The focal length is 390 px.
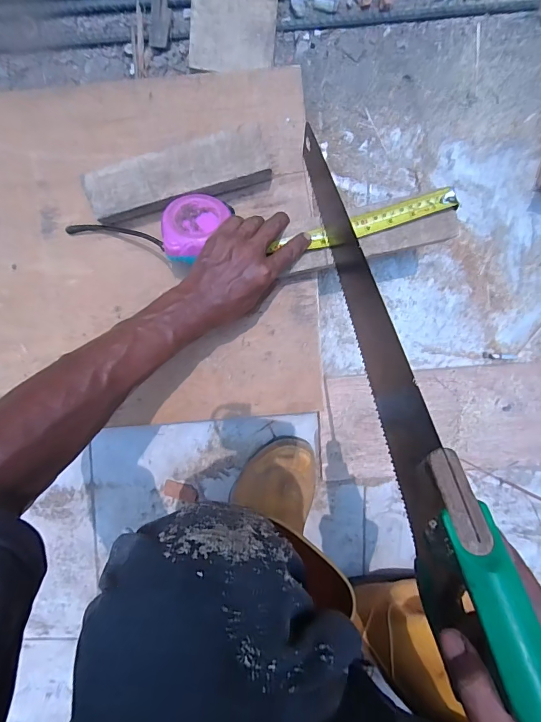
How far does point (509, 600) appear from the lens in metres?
0.218

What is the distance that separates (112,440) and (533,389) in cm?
60.2

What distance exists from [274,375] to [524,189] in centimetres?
42.6

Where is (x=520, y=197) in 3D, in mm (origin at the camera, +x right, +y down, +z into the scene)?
(339, -222, 522)

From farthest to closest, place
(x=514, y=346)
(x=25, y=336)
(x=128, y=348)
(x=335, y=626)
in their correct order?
(x=514, y=346), (x=25, y=336), (x=128, y=348), (x=335, y=626)

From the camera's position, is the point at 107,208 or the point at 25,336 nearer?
the point at 107,208

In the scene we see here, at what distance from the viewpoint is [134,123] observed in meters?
0.447

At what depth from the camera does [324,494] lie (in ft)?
1.890

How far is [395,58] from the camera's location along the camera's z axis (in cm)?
49.2

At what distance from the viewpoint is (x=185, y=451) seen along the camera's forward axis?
573 millimetres

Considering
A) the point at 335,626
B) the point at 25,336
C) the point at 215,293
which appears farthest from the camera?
the point at 25,336

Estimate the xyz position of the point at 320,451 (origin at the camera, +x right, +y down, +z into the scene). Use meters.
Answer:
(0.072, 0.129, 0.560)

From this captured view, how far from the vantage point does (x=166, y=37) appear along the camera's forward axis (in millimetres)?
480

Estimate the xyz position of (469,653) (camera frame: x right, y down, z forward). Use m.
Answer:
(0.114, 0.167, 0.228)

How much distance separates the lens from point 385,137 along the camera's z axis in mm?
512

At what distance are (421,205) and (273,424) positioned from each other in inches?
13.37

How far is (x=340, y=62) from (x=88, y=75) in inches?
12.93

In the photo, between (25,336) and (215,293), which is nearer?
(215,293)

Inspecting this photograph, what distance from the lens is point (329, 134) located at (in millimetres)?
508

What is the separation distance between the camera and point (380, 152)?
1.692 feet

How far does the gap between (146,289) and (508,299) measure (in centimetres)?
48.8

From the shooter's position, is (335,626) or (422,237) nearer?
(335,626)

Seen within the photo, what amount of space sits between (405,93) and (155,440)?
1.920 ft
